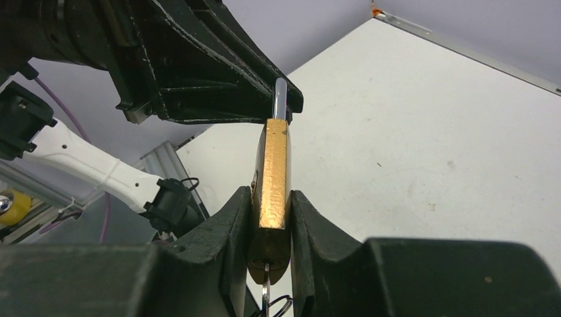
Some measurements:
[request] Which has more distance from the camera: pixel (265,209) or pixel (525,181)?
[reply] pixel (525,181)
[request] Pixel (109,240) or pixel (244,219): which one is farther away from the camera?
[reply] pixel (109,240)
[request] camera to pixel (530,174) distance pls
[reply] 20.2 inches
[request] What's the camera depth reading for pixel (196,172)?
[reply] 28.7 inches
[request] What's the distance from my viewpoint to pixel (256,248)?
[reply] 4.0 inches
[request] In three-dimensional space, how far apart are pixel (525,181) and pixel (109,240)?
[reply] 33.7 inches
